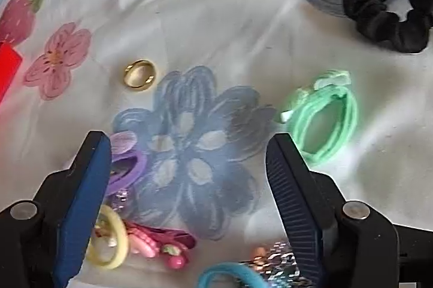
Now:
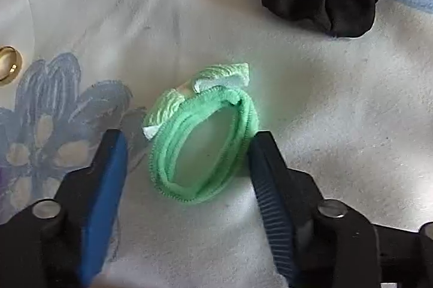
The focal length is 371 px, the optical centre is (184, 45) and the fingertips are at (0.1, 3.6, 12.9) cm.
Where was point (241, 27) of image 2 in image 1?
[340, 46]
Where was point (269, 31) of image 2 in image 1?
[360, 49]
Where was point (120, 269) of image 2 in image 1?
[259, 217]
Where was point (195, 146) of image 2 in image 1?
[316, 126]
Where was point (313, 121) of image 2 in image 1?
[392, 107]
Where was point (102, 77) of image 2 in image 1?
[234, 83]
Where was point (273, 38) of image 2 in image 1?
[364, 53]
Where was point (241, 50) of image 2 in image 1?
[341, 62]
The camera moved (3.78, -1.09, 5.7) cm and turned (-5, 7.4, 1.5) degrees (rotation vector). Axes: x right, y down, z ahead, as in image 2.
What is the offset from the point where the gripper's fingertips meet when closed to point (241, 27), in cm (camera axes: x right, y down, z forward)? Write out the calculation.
In image 1: (340, 46)
Lens distortion: too large to triangulate
Depth ≈ 14.2 cm
Right of the camera = (x − centre x) × depth ÷ focal length = (241 − 184) × 14.2 ÷ 371 = 2.2 cm
Down from the camera = (y − centre y) × depth ÷ focal length = (27 − 45) × 14.2 ÷ 371 = -0.7 cm
From the fingertips = (right, down, depth) − fingertips = (2.2, -0.7, 14.2) − (0.1, 3.6, 12.9) = (2.1, -4.3, 1.3) cm
Would closing now pinch that exact spot? no
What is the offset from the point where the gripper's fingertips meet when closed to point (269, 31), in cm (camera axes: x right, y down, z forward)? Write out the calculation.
In image 1: (360, 49)
Lens distortion: too large to triangulate
Depth ≈ 13.6 cm
Right of the camera = (x − centre x) × depth ÷ focal length = (269 − 184) × 13.6 ÷ 371 = 3.1 cm
Down from the camera = (y − centre y) × depth ÷ focal length = (31 − 45) × 13.6 ÷ 371 = -0.5 cm
From the fingertips = (right, down, depth) − fingertips = (3.1, -0.5, 13.6) − (0.1, 3.6, 12.9) = (3.0, -4.1, 0.7) cm
Would closing now pinch that exact spot? no
